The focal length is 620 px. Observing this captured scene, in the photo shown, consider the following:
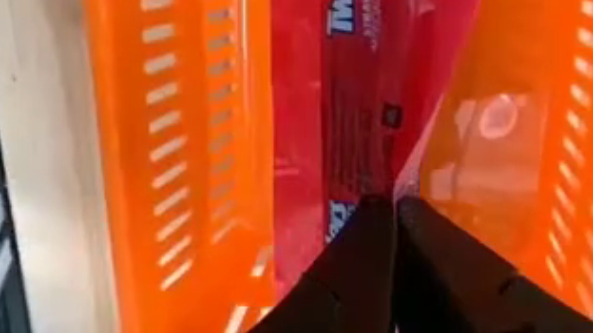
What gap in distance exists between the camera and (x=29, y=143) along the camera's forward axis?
21.1 centimetres

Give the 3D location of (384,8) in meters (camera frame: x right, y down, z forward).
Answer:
(0.015, -0.027, 0.101)

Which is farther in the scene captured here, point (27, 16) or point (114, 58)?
point (27, 16)

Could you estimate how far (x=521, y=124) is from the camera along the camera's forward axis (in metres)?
0.162

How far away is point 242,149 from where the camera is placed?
186 millimetres

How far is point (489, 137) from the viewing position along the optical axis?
0.164m

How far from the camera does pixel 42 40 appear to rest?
19.5cm

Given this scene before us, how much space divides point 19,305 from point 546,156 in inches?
7.53

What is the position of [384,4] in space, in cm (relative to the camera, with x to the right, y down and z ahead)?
(1.5, -2.7, 10.1)

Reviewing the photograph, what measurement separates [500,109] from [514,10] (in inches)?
1.04

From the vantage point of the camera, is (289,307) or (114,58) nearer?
(289,307)

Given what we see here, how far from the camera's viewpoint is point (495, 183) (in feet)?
0.546

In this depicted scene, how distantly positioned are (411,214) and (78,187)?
148 mm

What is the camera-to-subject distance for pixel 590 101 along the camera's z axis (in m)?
0.136

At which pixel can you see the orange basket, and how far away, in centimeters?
(149,59), 14.0 centimeters

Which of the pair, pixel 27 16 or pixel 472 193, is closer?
pixel 472 193

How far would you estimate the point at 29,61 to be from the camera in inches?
7.83

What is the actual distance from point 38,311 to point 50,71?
3.66 inches
